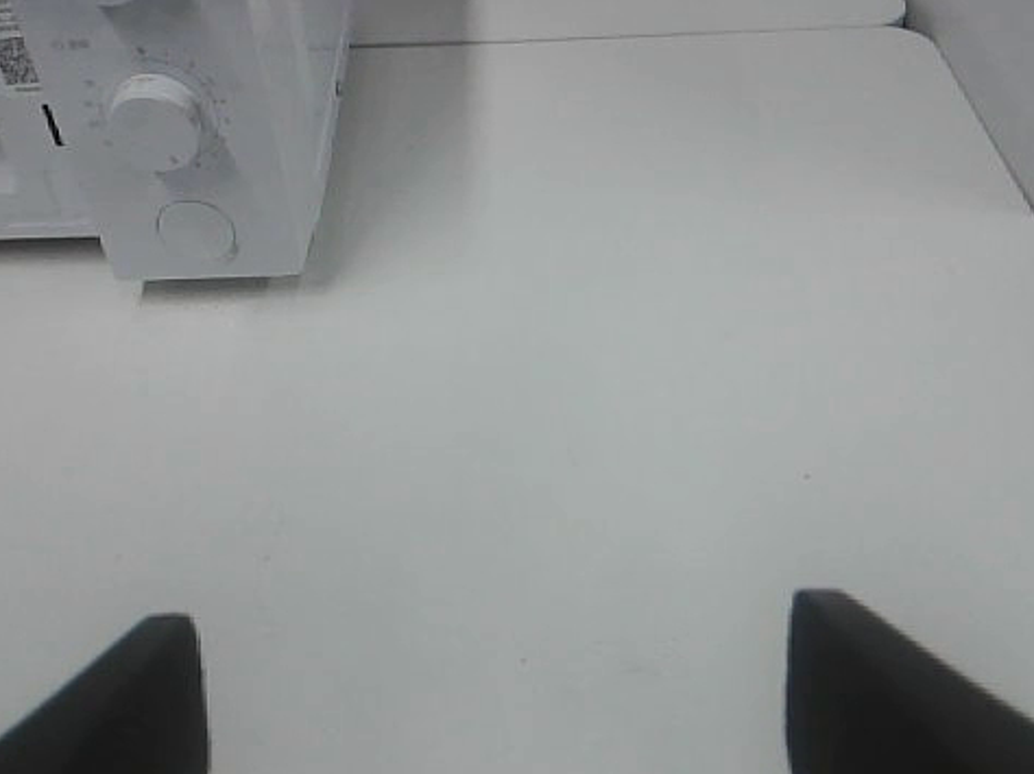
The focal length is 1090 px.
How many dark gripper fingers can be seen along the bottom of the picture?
Two dark gripper fingers can be seen.

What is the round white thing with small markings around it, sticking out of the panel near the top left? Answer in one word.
Knob

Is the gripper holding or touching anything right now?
No, the gripper is open and isn't holding or touching anything.

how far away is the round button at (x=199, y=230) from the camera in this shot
0.491 metres.

